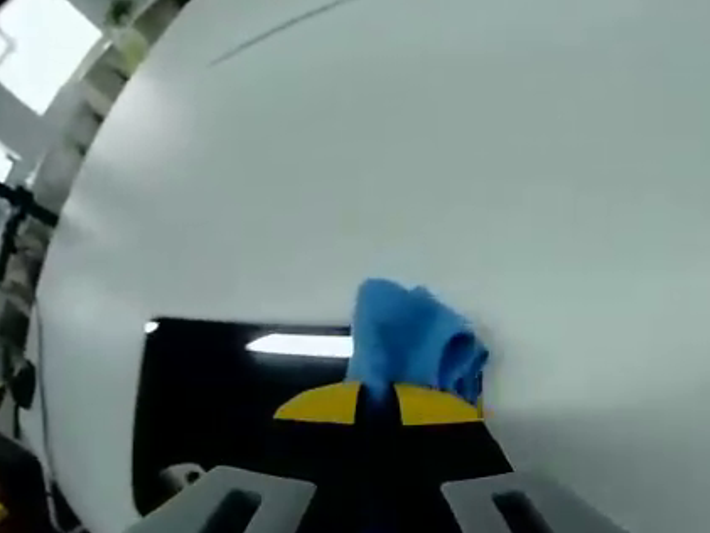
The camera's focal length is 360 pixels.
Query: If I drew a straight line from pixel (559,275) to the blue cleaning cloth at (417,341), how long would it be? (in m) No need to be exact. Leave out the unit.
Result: 0.07
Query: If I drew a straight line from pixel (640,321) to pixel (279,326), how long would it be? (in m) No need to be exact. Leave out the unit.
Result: 0.17
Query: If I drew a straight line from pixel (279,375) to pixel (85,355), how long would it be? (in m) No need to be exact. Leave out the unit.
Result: 0.28
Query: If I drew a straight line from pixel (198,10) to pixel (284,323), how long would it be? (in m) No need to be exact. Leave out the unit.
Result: 0.85
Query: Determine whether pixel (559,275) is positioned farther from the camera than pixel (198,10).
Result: no
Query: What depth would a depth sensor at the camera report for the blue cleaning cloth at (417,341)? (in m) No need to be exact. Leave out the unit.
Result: 0.12
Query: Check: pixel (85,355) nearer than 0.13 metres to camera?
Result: no
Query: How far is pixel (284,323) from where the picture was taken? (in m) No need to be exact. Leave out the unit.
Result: 0.18
